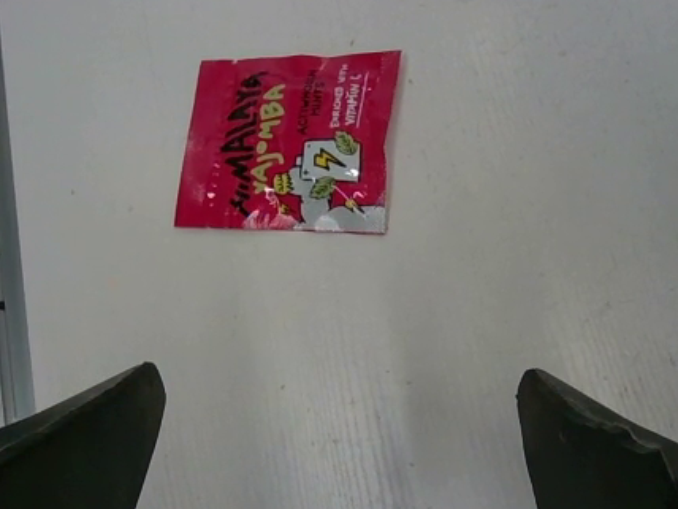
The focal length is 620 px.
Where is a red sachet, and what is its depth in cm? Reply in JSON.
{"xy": [285, 154], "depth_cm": 29.4}
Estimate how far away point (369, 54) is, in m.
0.295
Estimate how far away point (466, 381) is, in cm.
26.4
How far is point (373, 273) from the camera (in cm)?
28.1
